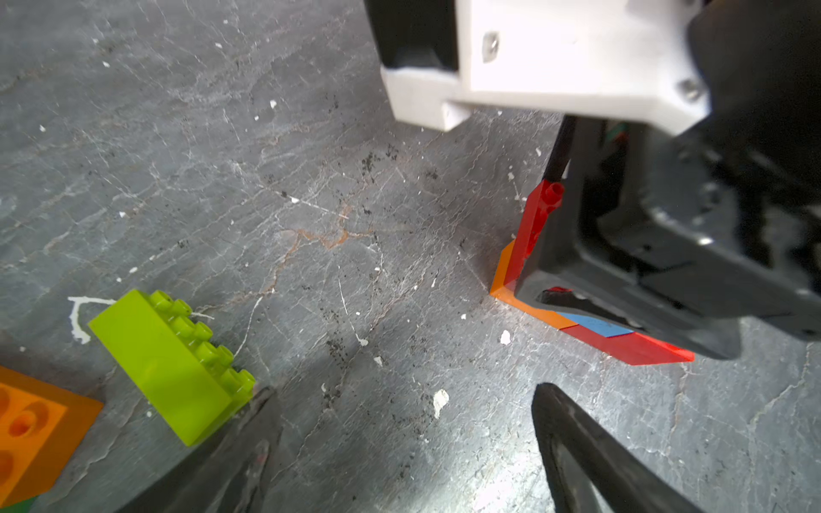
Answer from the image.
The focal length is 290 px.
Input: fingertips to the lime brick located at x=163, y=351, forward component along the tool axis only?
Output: 24 millimeters.
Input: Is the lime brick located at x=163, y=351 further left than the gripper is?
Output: yep
